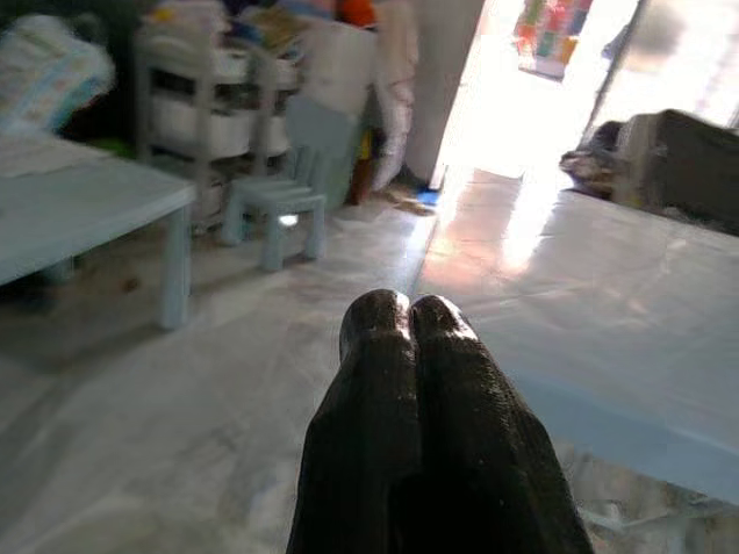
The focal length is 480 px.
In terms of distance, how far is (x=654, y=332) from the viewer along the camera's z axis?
416 mm

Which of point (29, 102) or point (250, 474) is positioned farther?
point (29, 102)

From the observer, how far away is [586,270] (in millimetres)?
528

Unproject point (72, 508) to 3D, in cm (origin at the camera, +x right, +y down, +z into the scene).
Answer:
(-55.2, 43.0, 88.3)

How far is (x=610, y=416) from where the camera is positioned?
0.975ft

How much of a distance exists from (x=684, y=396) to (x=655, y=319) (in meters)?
0.13

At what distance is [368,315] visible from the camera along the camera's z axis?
81 mm

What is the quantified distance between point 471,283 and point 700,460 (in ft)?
0.66

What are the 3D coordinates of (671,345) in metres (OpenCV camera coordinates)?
(0.257, 0.058, 0.399)

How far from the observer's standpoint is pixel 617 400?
0.30 meters

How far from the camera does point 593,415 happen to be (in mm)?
300

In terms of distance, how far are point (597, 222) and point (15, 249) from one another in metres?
0.99

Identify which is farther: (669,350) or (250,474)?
(250,474)

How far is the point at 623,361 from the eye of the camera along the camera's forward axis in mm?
355

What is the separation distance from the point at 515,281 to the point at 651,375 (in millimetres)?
140

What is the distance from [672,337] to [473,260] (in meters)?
0.19

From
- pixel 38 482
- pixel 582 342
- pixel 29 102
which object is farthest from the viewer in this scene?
pixel 29 102

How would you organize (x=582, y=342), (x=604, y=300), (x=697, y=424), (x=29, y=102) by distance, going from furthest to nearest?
(x=29, y=102) → (x=604, y=300) → (x=582, y=342) → (x=697, y=424)

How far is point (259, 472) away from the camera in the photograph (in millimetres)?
1037

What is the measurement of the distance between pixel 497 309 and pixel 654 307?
0.21 meters

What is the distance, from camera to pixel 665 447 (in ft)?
0.97

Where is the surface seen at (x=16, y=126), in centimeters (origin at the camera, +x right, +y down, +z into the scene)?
(-93.2, -40.0, 125.2)

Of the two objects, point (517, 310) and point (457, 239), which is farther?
point (457, 239)
